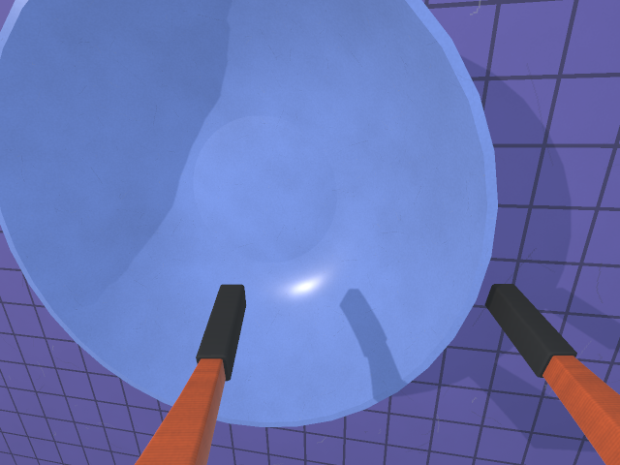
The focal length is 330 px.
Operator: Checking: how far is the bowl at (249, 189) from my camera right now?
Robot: Approximately 0.177 metres.
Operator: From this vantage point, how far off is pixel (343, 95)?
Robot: Approximately 0.142 metres.
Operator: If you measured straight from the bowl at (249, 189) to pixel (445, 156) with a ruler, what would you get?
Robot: Approximately 0.101 metres.
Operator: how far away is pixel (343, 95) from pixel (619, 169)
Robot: Approximately 0.129 metres.
